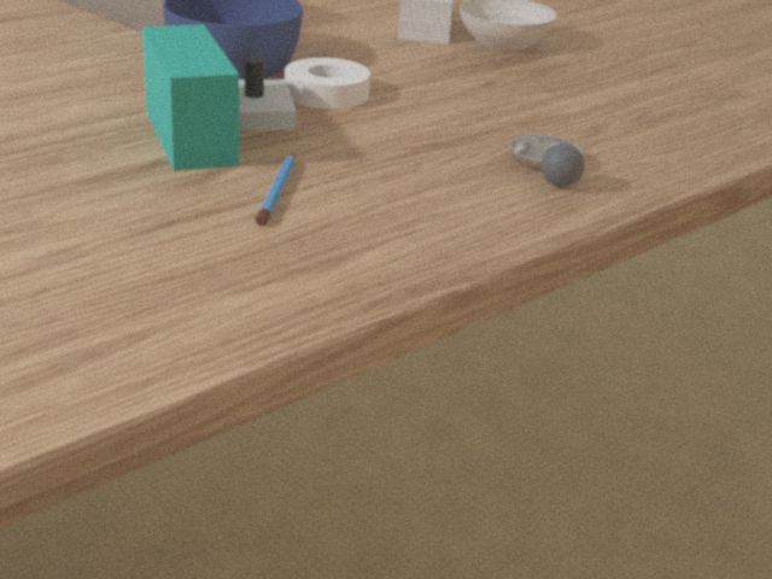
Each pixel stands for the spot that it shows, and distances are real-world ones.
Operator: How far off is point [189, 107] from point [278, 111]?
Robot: 10.0 cm
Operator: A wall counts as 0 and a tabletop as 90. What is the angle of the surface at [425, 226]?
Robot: 90 degrees
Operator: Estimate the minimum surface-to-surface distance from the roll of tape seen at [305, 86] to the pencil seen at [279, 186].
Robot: 10.3 cm
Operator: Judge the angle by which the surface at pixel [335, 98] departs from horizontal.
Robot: 90 degrees
